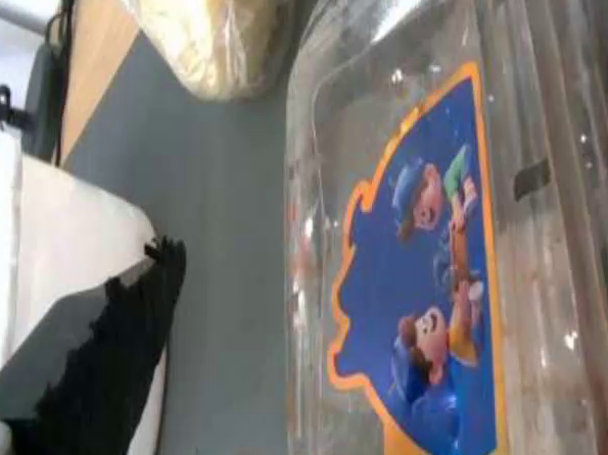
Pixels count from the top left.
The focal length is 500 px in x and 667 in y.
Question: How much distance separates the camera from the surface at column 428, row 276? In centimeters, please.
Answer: 11.2 cm.

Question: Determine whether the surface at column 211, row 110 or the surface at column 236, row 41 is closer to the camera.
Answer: It looks like the surface at column 236, row 41 is nearer.

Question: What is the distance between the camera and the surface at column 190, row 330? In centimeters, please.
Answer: Its depth is about 29.3 cm.

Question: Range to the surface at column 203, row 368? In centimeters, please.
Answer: It's about 27.2 cm away.

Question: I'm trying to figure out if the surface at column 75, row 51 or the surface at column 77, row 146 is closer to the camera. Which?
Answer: The surface at column 77, row 146, by the look of it.

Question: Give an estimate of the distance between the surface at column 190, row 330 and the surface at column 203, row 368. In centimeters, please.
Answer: About 2.7 cm.

